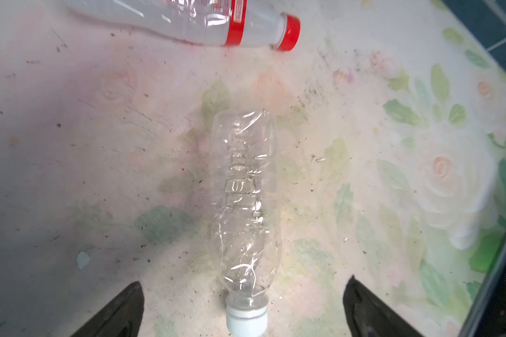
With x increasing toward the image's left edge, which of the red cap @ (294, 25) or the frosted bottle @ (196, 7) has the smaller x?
The red cap.
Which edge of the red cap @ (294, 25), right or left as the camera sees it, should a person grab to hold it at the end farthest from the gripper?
Right.
